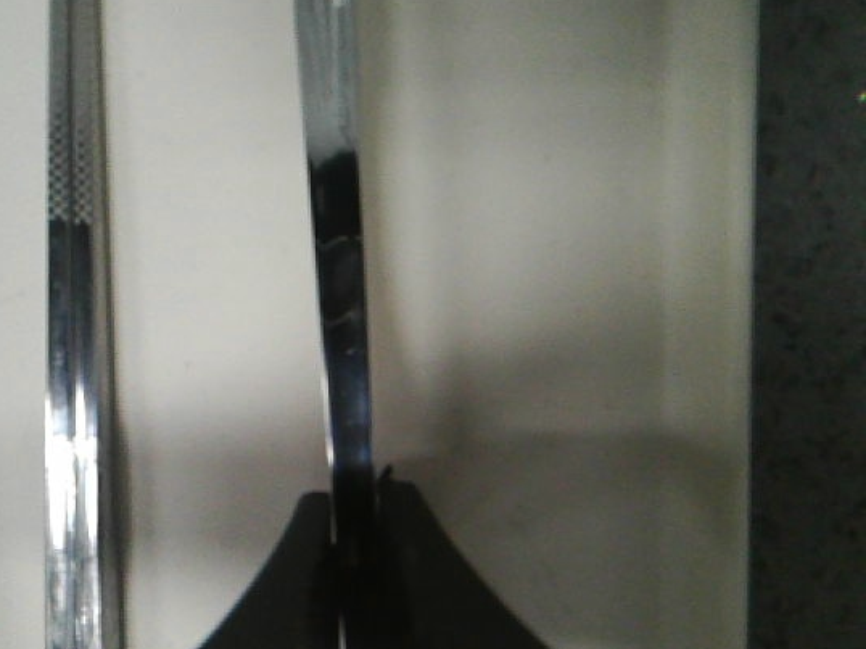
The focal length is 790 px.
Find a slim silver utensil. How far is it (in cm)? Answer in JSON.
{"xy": [84, 615], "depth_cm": 14.0}
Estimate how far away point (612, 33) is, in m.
0.118
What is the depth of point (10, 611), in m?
0.142
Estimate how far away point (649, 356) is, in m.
0.121
